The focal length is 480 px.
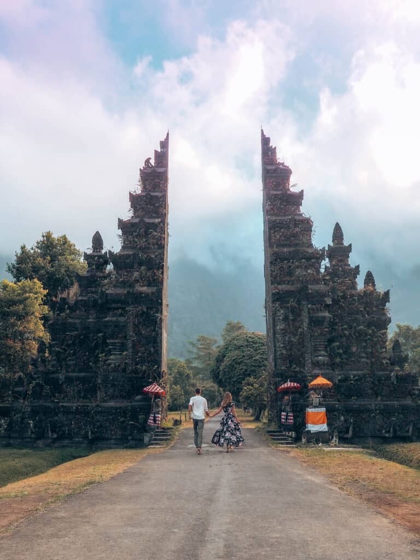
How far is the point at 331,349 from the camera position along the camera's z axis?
28.6 m

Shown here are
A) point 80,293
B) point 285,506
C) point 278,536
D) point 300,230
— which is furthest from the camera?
point 80,293

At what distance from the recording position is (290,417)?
22969 mm

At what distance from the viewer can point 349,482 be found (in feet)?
37.2

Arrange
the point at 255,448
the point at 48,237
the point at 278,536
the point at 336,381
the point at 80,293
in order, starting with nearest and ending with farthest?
1. the point at 278,536
2. the point at 255,448
3. the point at 336,381
4. the point at 80,293
5. the point at 48,237

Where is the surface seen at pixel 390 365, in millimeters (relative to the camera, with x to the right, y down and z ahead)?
(11023, 5202, 29266)

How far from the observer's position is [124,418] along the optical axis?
76.4 ft

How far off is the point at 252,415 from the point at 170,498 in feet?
140

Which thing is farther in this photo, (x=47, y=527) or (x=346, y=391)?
(x=346, y=391)

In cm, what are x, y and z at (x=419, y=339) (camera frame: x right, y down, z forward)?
(2769, 783, 6316)

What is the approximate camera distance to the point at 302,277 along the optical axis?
2662 cm

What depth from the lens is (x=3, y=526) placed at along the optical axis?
23.4ft

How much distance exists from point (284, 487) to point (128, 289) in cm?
1806

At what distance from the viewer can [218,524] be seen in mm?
7008

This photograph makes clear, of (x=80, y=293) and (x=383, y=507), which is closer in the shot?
(x=383, y=507)

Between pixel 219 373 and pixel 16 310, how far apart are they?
23.1m

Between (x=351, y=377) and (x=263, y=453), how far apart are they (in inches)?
398

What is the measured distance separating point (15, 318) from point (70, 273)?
1307cm

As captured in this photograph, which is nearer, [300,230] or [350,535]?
[350,535]

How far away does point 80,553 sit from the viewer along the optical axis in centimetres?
573

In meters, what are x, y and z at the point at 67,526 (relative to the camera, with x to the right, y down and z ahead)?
(-2.05, 3.56, 6.89)

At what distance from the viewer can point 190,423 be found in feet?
127

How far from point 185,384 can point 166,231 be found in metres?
33.8
